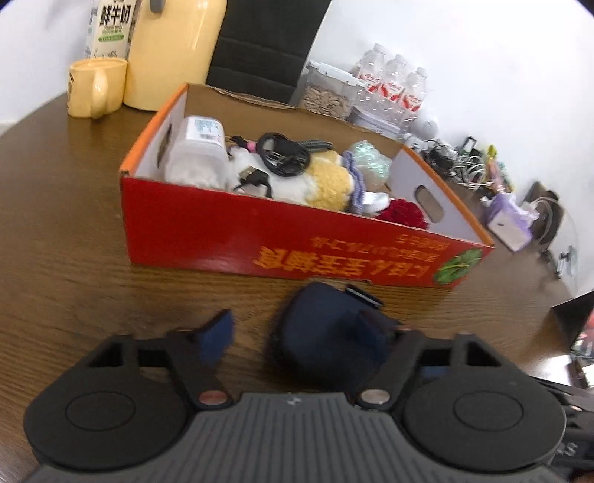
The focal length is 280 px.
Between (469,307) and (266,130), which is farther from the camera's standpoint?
(266,130)

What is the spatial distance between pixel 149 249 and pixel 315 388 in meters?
0.13

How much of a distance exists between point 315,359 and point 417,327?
124 millimetres

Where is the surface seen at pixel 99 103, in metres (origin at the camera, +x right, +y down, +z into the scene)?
(-0.247, -0.183, 0.250)

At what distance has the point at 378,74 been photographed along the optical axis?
53.6cm

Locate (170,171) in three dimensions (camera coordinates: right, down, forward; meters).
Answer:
(-0.085, -0.053, 0.173)

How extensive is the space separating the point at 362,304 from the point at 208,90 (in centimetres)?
29.1

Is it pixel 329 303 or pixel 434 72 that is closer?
pixel 329 303

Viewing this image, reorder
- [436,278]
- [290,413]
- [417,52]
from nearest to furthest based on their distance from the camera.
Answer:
[290,413]
[436,278]
[417,52]

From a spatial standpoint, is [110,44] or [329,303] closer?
[329,303]

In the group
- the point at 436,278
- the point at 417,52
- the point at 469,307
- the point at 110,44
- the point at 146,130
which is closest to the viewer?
the point at 146,130

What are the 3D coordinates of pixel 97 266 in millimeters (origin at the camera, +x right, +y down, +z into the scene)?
(-135, 12, 155)

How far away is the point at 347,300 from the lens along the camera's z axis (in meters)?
0.18

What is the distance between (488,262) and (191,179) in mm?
452

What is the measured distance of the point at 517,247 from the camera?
0.48 metres

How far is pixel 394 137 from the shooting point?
556mm

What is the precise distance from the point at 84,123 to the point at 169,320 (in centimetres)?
32.5

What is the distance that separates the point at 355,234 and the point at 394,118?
0.56 metres

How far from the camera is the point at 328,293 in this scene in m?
0.18

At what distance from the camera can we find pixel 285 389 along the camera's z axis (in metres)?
0.14

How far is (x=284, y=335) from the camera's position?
15.2cm

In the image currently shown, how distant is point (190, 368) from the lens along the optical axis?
0.235 ft

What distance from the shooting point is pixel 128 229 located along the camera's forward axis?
0.471 feet
